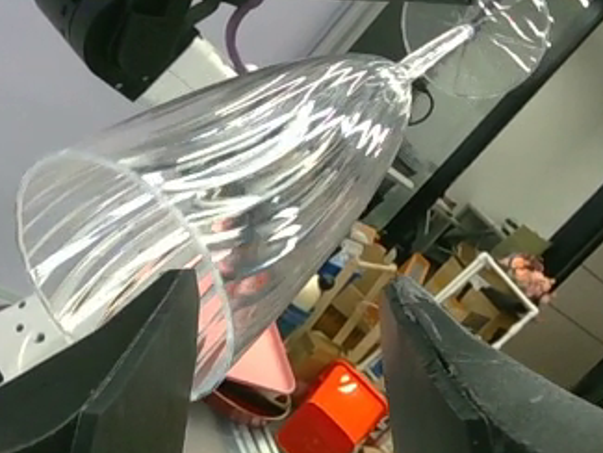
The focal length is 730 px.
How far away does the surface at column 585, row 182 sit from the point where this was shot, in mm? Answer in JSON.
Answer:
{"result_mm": 4357}
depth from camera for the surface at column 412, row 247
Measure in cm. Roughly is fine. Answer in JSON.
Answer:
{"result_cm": 488}
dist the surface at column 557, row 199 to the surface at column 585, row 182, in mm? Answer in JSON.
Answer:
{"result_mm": 186}
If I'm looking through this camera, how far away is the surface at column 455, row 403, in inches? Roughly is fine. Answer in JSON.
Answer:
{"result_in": 3}
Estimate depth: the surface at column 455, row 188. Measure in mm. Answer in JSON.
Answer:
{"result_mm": 4834}
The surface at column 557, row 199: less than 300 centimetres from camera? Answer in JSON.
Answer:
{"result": false}
